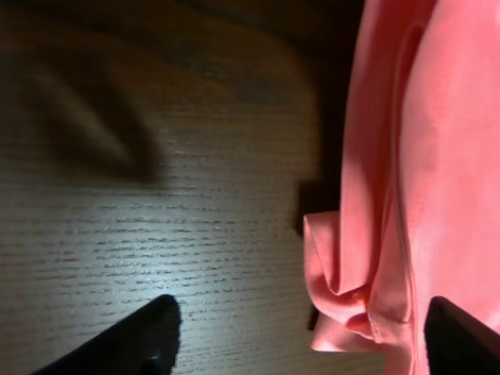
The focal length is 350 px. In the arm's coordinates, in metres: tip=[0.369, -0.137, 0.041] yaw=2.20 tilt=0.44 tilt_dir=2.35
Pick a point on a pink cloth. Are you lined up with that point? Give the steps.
Pink cloth: pixel (480, 221)
Spot straight below the gripper: (242, 232)
Error right in the picture ≈ 0.080 m
Error up in the picture ≈ 0.008 m
Picture right, in the arm's axes = (cos(yaw), sin(yaw)) = (cos(2.20), sin(2.20)) = (-0.589, 0.808)
Picture up, in the arm's axes = (-sin(yaw), cos(yaw)) = (-0.808, -0.589)
Move = error right * picture right + error up * picture up = 0.080 * (-0.589, 0.808) + 0.008 * (-0.808, -0.589) = (-0.054, 0.060) m
Target = tip + move = (0.369, -0.137) + (-0.054, 0.060) = (0.315, -0.077) m
Length of the move = sqrt((-0.054)^2 + 0.060^2) = 0.081 m
Lined up (within 0.02 m)? 0.081 >= 0.02, so no
